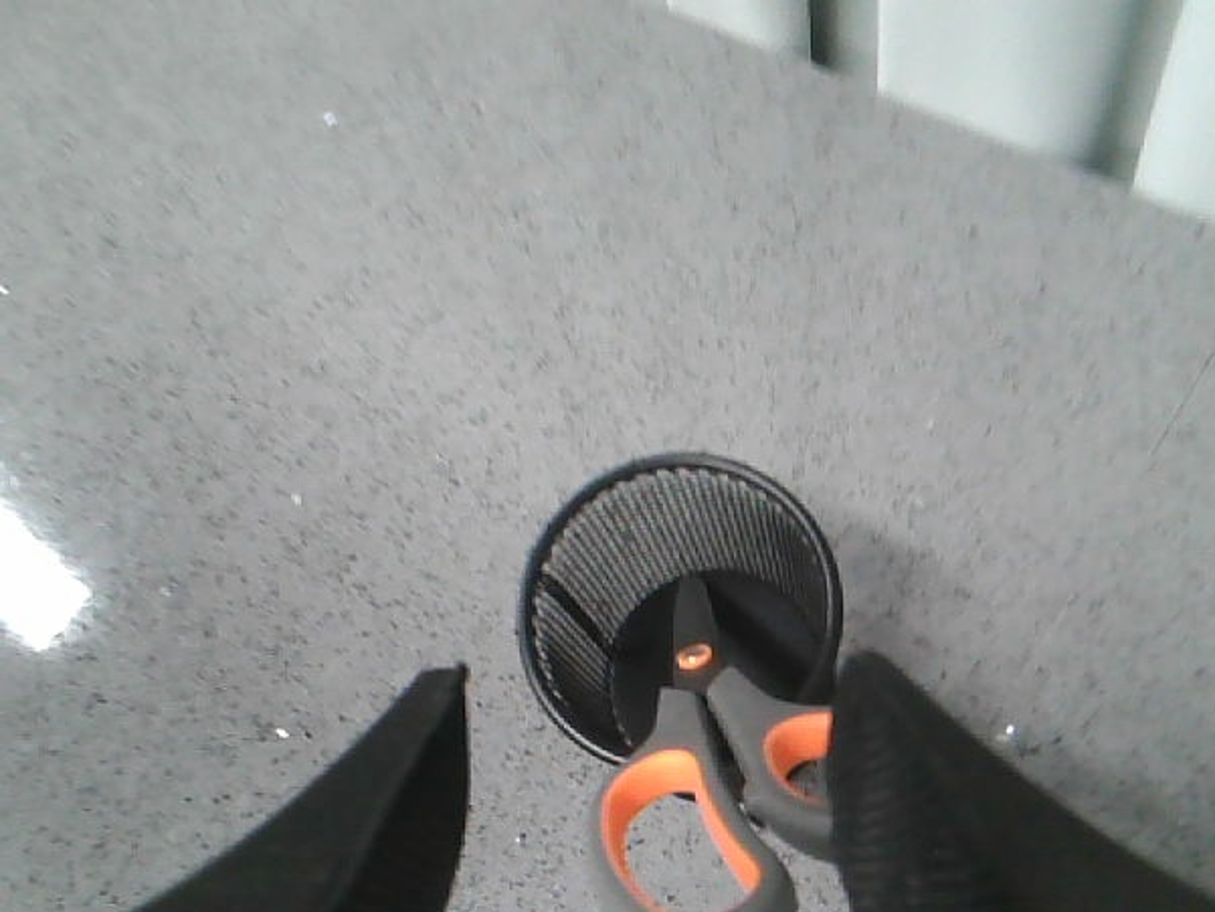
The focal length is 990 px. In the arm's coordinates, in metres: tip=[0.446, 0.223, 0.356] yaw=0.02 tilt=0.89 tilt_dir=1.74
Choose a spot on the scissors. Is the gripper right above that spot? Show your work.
Scissors: pixel (712, 702)
Where the gripper would land: (742, 843)
Offset right in the picture ≈ -0.008 m
Offset up in the picture ≈ 0.037 m
Picture right, in the arm's axes = (cos(yaw), sin(yaw)) = (cos(0.02), sin(0.02)) = (1.000, 0.020)
Picture up, in the arm's axes = (-sin(yaw), cos(yaw)) = (-0.020, 1.000)
Move = offset right · picture right + offset up · picture up = -0.008 · (1.000, 0.020) + 0.037 · (-0.020, 1.000) = (-0.009, 0.037) m
New position = tip + move = (0.446, 0.223) + (-0.009, 0.037) = (0.437, 0.260) m
Length of the move = √((-0.009)² + 0.037²) = 0.038 m
Lined up (within 0.02 m)? 0.038 ≥ 0.02, so no
